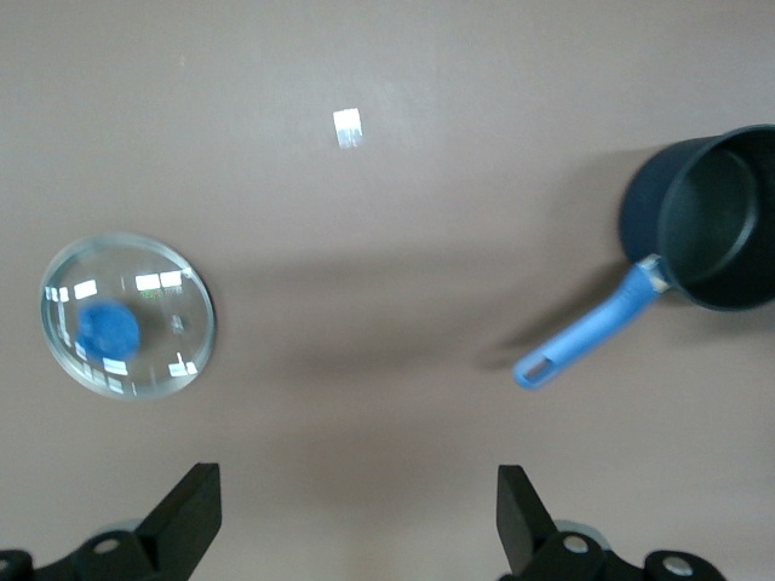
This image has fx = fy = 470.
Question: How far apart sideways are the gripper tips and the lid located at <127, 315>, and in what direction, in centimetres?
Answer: 23.2 cm to the left

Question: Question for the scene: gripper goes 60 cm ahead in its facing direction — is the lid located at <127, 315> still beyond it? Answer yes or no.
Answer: no

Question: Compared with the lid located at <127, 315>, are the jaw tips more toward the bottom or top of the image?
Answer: bottom

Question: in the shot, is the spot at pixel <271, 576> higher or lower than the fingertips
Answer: lower

